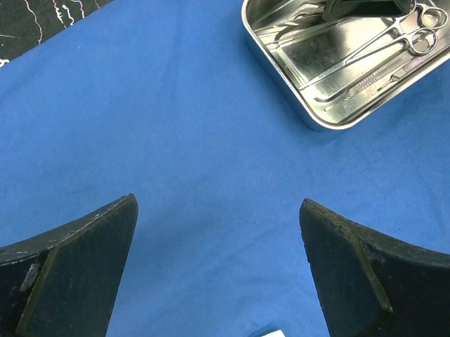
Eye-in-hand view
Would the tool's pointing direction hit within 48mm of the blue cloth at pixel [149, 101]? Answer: Nope.
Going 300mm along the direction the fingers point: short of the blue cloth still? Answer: Nope.
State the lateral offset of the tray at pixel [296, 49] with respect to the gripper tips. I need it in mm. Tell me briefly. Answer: Estimate: 83mm to the right.
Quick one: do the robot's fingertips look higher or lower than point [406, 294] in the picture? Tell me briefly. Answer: In the picture, the robot's fingertips appear higher than point [406, 294].
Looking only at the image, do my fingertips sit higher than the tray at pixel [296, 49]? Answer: Nope.
